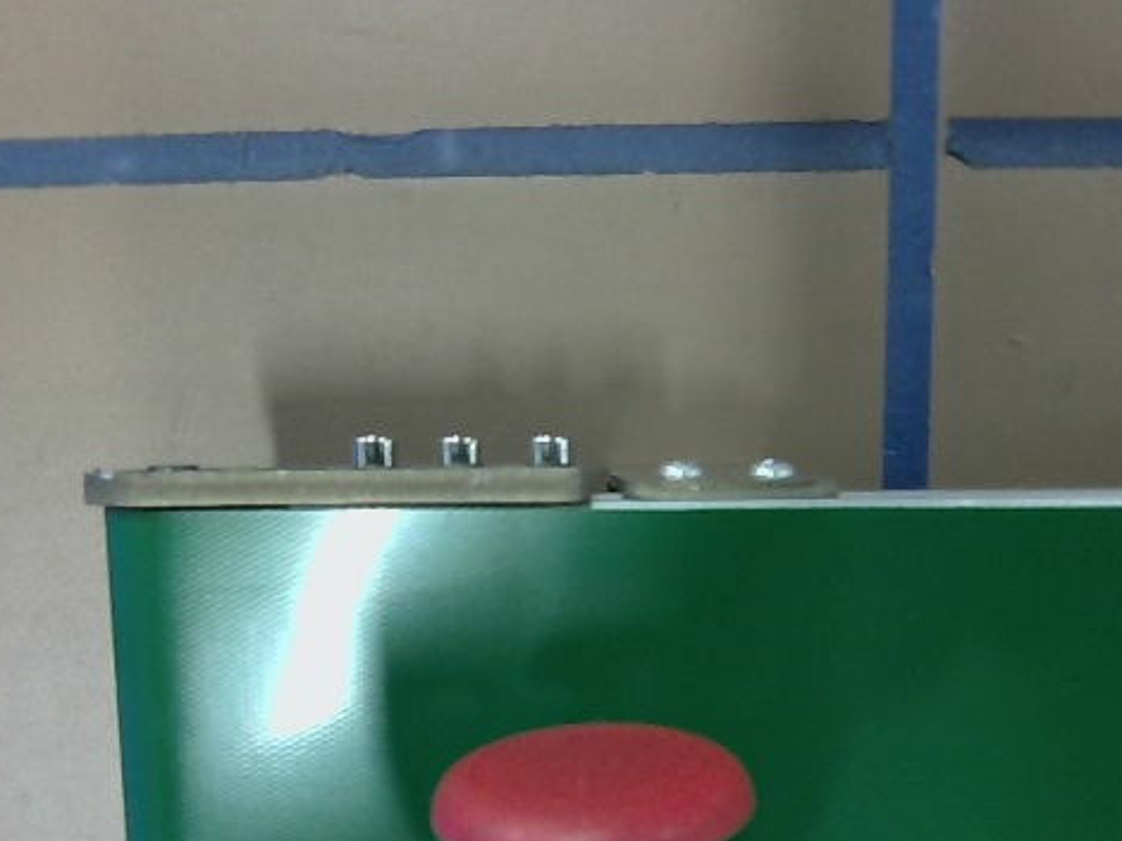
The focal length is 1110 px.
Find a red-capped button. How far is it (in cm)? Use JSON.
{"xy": [583, 801], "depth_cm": 14.7}
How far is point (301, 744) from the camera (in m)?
0.18
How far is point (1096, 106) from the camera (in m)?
0.23
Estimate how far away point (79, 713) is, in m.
0.25
